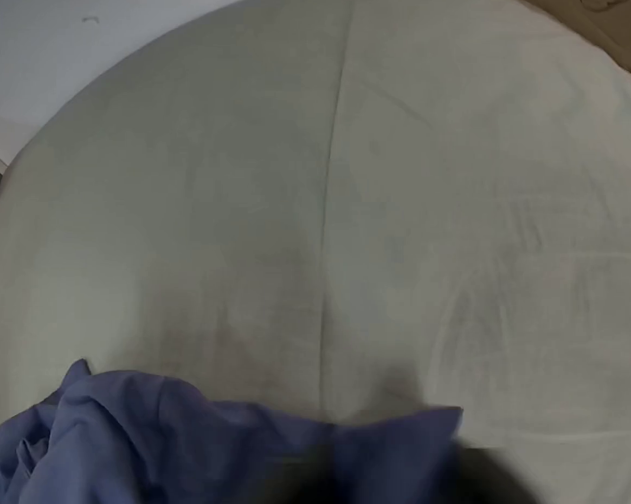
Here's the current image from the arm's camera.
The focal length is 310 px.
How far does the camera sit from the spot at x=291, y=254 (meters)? 0.166 meters.
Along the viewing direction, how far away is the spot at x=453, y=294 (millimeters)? 133 millimeters.
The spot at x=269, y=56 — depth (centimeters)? 30.9 centimeters.
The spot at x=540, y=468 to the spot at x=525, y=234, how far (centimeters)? 12.0 centimeters.
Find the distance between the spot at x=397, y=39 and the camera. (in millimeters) 278 millimeters.
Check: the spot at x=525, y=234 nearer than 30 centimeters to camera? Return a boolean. True
